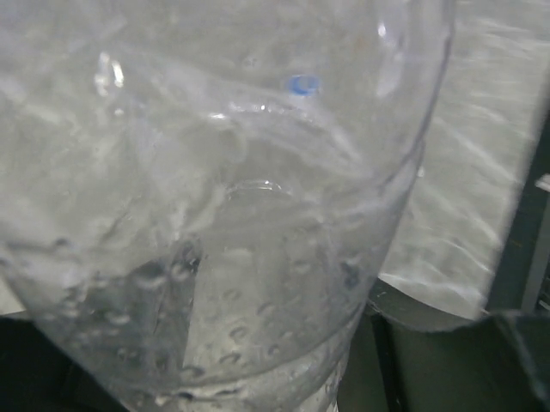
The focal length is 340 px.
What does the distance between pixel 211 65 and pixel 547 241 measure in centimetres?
30.6

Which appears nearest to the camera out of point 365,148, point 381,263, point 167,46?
point 381,263

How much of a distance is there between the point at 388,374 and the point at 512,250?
0.724 feet

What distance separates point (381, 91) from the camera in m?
0.29

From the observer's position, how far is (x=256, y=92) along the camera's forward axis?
295 millimetres

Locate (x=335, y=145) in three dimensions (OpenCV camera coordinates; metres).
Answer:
(0.050, -0.051, 0.273)

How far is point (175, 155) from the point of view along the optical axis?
28.5cm

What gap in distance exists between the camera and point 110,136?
300 millimetres

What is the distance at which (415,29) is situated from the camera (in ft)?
1.01

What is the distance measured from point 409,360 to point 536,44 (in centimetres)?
34.7

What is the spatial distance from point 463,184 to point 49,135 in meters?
0.35

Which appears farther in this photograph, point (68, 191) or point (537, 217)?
point (68, 191)

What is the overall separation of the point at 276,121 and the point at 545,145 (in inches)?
8.38

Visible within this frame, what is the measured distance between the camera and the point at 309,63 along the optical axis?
0.30 m

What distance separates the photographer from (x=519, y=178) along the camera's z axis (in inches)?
9.88

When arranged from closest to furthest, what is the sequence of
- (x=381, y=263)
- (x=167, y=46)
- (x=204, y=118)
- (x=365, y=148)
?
1. (x=381, y=263)
2. (x=365, y=148)
3. (x=204, y=118)
4. (x=167, y=46)

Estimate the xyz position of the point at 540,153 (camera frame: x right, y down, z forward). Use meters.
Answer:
(0.207, -0.043, 0.258)

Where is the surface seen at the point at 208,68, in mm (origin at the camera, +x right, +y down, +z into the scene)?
(-61, -129, 310)

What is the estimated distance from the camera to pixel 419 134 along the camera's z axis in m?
0.27

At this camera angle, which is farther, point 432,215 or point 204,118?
point 204,118

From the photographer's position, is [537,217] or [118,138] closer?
[537,217]

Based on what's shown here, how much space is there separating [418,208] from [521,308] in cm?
9.4

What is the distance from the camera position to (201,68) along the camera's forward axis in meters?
0.31
